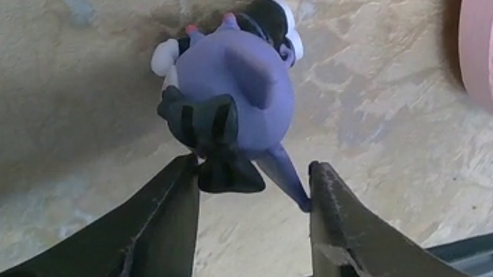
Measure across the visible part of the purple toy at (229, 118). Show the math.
Actual size: about 4.6 cm
Edges: (225, 17), (233, 192)
Apparent size = sqrt((233 - 225)^2 + (192 - 17)^2) = 175 px
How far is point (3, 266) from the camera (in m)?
0.15
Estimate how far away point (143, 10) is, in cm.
14.3
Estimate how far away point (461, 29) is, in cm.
21.9
